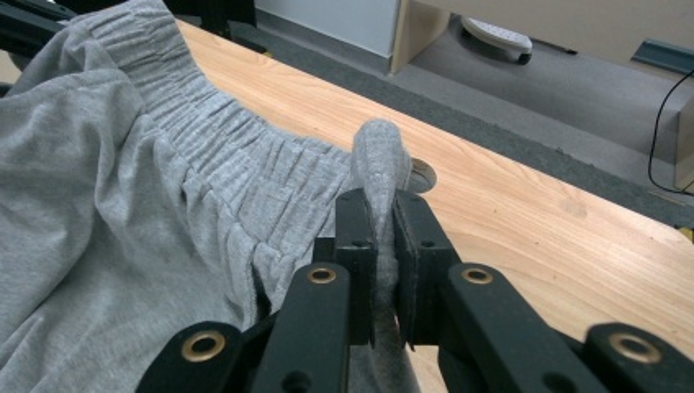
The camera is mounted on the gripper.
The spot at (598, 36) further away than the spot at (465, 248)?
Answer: yep
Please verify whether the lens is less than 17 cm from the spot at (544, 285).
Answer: nope
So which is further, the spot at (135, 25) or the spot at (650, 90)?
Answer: the spot at (650, 90)
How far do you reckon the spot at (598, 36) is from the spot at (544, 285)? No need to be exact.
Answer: approximately 119 cm
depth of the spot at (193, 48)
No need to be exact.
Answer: approximately 49 cm
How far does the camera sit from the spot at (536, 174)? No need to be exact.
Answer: approximately 36 cm
